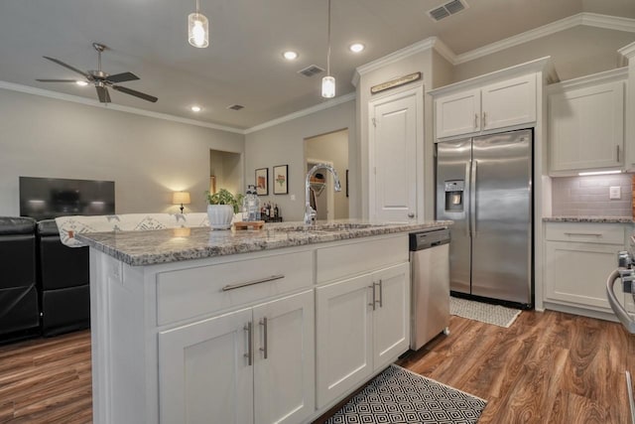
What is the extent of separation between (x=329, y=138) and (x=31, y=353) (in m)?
5.94

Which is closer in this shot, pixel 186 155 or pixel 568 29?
pixel 568 29

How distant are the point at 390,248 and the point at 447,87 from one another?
7.92 ft

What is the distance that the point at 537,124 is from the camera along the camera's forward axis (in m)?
2.84

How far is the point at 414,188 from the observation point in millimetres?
3582

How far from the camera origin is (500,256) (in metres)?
3.05

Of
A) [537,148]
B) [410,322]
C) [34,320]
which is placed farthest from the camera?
[537,148]

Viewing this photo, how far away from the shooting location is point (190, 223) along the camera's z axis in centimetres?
273

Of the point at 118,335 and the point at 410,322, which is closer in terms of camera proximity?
the point at 118,335

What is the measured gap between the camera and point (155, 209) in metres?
5.95

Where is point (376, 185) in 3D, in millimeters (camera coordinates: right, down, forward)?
(762, -346, 3953)

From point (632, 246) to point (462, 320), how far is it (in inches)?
60.4

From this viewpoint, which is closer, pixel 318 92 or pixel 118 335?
pixel 118 335

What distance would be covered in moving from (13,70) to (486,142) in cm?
599

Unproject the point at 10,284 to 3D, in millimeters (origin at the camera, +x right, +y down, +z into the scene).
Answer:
(-2234, 527, 2229)

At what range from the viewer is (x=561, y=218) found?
9.21ft

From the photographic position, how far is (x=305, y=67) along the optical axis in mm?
4121

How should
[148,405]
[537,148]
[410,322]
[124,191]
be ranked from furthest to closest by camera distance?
[124,191]
[537,148]
[410,322]
[148,405]

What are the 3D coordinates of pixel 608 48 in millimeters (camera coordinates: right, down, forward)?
(2833, -1593, 2980)

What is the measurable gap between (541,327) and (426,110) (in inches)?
94.5

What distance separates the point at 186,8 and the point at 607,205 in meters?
4.50

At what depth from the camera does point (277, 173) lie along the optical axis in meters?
6.50

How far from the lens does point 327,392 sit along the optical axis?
1.38m
